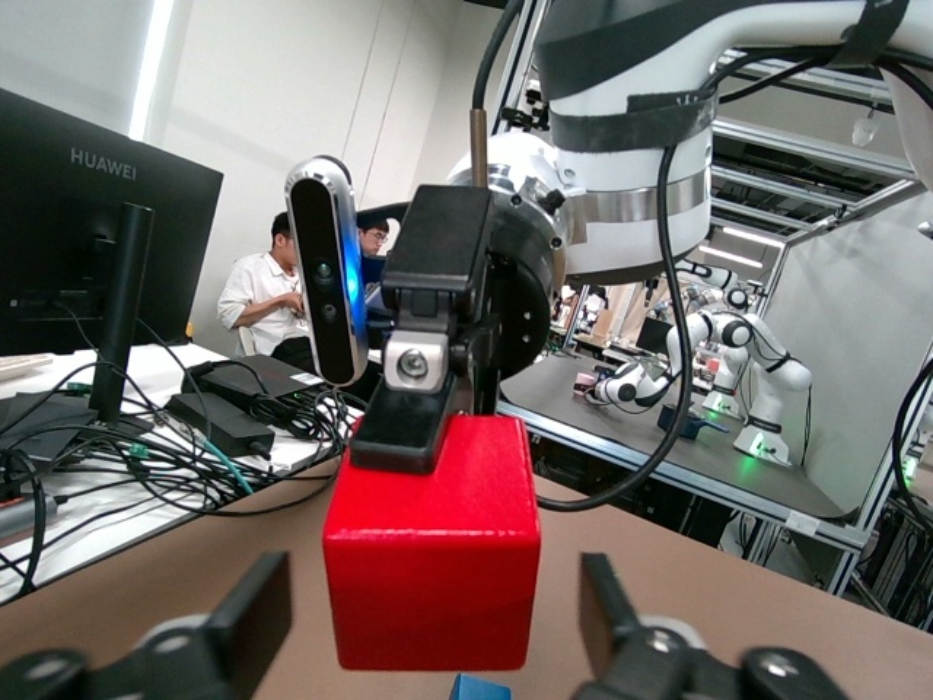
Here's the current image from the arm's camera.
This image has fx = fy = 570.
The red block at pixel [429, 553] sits 0.01 meters from the gripper's fingertips.
